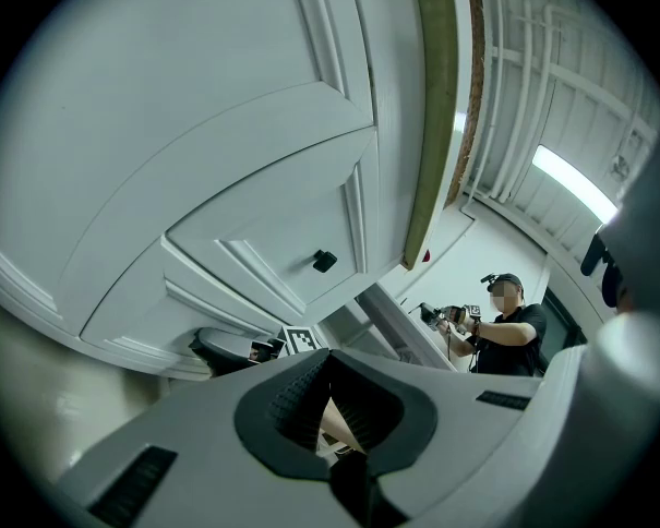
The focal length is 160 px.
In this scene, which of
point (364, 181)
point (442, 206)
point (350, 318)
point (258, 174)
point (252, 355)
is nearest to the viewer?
point (258, 174)

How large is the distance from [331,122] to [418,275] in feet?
4.407

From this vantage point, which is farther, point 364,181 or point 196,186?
point 364,181

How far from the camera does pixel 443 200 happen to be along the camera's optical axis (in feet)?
0.808

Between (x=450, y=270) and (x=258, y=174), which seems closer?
(x=258, y=174)

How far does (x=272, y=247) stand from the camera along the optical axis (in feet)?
0.581

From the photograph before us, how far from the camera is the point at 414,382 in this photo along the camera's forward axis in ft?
0.189

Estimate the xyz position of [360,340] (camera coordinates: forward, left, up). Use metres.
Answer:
(1.062, -0.209, -0.533)

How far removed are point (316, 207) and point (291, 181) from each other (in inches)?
1.67

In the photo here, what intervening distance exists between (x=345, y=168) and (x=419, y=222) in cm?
20.5

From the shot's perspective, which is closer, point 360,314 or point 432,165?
point 432,165

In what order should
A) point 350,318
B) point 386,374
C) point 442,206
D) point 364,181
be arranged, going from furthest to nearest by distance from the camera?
point 350,318
point 442,206
point 364,181
point 386,374

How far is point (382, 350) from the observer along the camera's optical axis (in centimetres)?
100.5

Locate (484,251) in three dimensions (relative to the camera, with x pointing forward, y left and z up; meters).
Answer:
(1.195, -1.449, 0.126)

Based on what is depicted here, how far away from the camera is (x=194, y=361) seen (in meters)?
0.228

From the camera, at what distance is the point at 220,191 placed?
0.367 feet

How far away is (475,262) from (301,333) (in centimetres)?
161.2

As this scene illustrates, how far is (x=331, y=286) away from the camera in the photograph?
0.996ft

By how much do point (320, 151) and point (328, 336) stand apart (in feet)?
2.453

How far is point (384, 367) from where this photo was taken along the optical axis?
2.89 inches

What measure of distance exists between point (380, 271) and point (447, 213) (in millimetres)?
1721

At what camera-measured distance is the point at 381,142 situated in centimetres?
15.5

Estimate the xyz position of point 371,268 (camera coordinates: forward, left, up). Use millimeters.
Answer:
(335, -86, -10)
